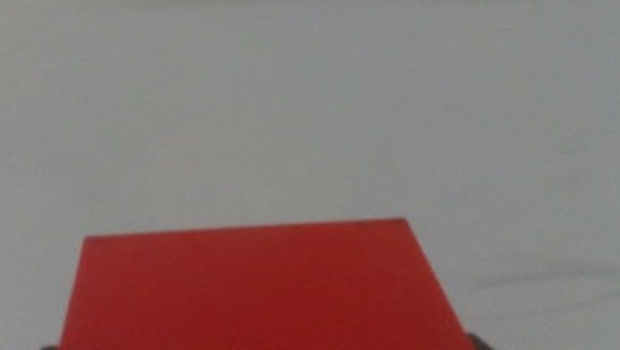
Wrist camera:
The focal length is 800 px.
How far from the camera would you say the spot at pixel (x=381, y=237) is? about 0.129 m
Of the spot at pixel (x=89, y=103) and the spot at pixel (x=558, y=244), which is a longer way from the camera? the spot at pixel (x=558, y=244)
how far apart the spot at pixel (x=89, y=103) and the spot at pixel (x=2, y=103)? about 0.021 m
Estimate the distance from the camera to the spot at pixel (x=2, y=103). about 0.193 m
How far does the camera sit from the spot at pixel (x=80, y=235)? about 0.205 m
